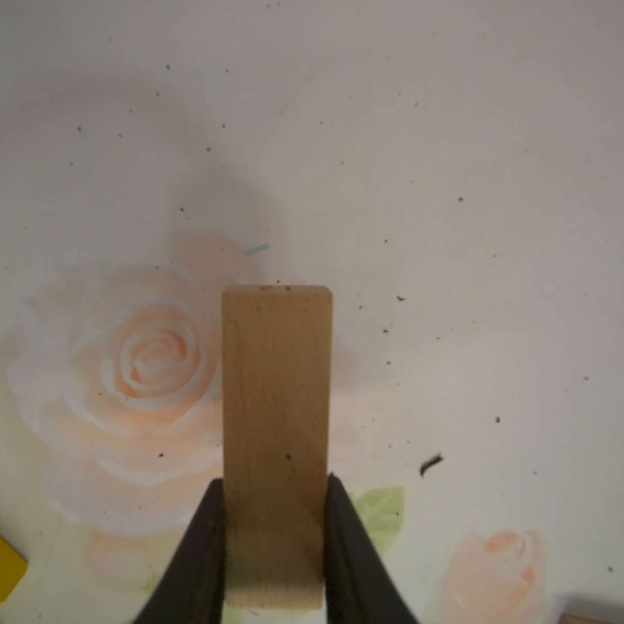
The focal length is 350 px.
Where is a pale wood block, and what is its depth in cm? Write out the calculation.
Position in the image: (276, 319)
Endpoints: (223, 447), (327, 447)
Size in pixels = 327 - 223 = 104 px
True size ≈ 2.5 cm
Depth = focal length × true size / size in pixels = 350 × 2.5 / 104 = 8.4 cm
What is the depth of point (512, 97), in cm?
11.6
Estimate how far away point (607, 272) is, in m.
0.125
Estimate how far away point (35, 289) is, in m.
0.117
